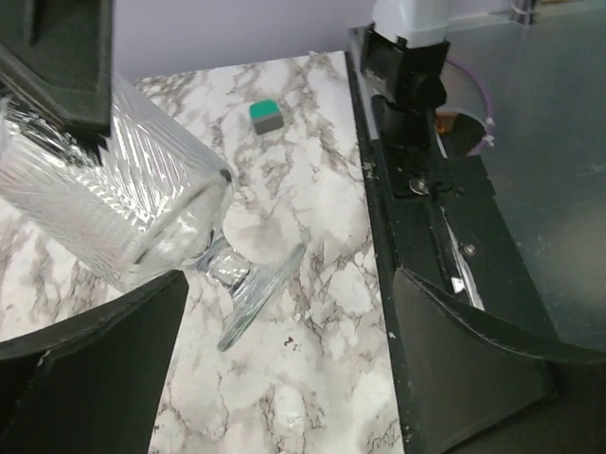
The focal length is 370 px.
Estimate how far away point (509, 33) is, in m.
0.61
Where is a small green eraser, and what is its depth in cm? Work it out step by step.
Pixel: (266, 115)
Opposite edges: (252, 120), (279, 111)
Size in pixels = √((279 − 252)² + (120 − 111)²) = 28 px
Real size ≈ 4.1 cm
Distance = focal length × real size ÷ size in pixels = 370 × 4.1 ÷ 28 = 54.2 cm
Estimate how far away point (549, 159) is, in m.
0.44
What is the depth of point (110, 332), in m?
0.09
